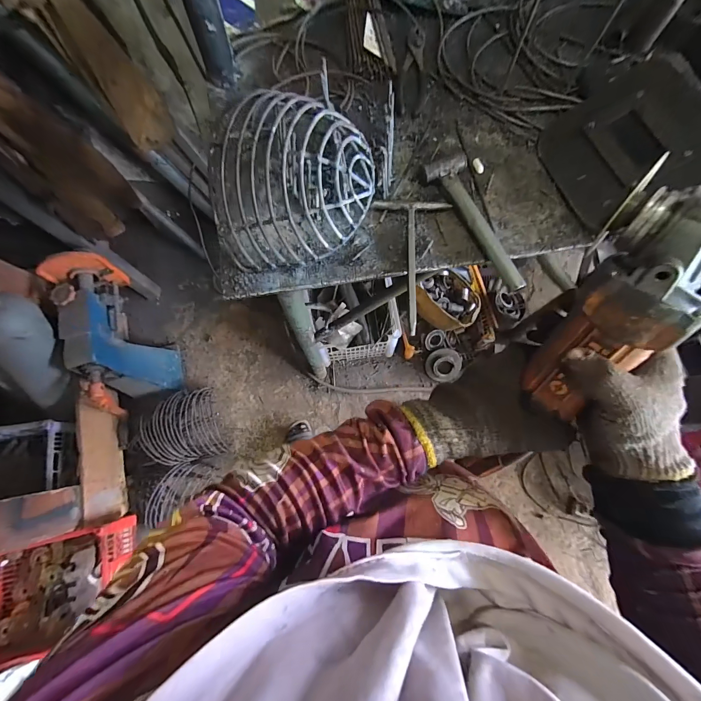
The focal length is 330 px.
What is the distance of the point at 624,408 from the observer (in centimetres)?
24.4

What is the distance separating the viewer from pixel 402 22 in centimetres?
60.0

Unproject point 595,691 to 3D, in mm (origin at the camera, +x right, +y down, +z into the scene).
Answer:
(126, 175, 170)

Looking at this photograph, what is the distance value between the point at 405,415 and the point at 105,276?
47.12 inches

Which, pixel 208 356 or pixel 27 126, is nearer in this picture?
pixel 27 126

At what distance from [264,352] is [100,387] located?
0.565 m

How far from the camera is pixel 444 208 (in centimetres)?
51.2

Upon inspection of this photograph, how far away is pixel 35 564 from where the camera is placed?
3.418 ft

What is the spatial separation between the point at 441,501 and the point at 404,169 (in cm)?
49.8

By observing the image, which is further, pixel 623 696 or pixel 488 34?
pixel 488 34

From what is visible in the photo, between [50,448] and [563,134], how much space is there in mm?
1534

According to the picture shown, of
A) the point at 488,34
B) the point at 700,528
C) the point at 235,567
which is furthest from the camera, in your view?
the point at 488,34

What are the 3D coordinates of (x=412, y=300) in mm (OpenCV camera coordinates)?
(86, -69, 457)

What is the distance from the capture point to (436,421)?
30.3 centimetres

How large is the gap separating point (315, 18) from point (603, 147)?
0.541 metres

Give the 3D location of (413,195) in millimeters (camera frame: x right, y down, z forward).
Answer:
(101, -248, 530)

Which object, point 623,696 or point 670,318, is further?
point 670,318

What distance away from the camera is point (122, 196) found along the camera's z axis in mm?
1006

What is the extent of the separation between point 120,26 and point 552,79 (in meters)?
1.095

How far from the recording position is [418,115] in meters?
0.569

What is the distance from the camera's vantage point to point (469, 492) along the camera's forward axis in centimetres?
32.2

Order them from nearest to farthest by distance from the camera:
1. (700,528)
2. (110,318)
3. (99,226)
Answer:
(700,528) < (99,226) < (110,318)

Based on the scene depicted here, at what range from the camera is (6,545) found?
0.800m
